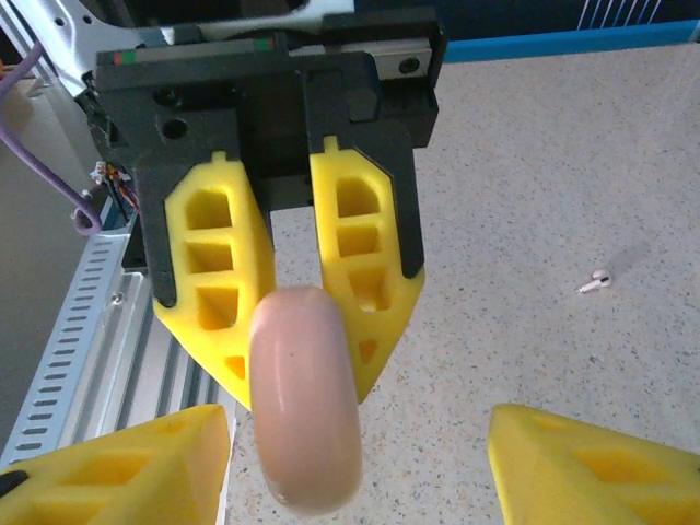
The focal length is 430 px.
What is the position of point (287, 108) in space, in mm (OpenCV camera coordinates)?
(-18, -44, 118)

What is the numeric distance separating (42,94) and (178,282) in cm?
70.8

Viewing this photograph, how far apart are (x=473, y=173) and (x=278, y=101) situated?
0.389m

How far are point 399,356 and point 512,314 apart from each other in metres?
0.104

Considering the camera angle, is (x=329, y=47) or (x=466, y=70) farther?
(x=466, y=70)

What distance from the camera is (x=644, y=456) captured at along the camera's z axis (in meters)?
0.066

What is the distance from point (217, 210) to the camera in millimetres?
108

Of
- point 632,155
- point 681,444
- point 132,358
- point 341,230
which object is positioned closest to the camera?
point 341,230

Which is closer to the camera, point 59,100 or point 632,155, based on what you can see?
point 632,155

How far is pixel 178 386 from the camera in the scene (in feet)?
1.115

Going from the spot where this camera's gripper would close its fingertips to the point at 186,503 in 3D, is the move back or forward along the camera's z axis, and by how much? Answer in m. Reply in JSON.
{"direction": "back", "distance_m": 0.021}

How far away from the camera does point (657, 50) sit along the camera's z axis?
60.1cm

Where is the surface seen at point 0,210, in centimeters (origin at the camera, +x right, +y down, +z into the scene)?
(-39.2, -6.3, 47.3)

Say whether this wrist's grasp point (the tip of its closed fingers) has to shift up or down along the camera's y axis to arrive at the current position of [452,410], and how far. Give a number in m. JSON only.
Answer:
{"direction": "down", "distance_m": 0.072}

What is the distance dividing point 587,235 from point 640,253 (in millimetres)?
47

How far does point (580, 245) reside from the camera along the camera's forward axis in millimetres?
401

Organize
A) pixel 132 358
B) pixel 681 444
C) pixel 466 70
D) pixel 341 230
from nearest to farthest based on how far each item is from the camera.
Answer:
pixel 341 230 < pixel 681 444 < pixel 132 358 < pixel 466 70

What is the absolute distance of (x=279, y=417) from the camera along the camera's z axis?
0.083 meters

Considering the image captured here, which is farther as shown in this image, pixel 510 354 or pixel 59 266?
pixel 59 266

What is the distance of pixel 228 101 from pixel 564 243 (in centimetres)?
37.4

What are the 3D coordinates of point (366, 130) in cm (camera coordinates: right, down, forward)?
(0.4, -3.4, 10.6)

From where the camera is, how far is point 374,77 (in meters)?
0.111

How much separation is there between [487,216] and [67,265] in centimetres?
42.3

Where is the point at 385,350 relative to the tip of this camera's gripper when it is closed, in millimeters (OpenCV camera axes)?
(7, -14, 11)

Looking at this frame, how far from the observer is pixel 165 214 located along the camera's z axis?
10.2 cm

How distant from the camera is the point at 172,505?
0.067 meters

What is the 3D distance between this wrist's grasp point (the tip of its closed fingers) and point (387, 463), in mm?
229
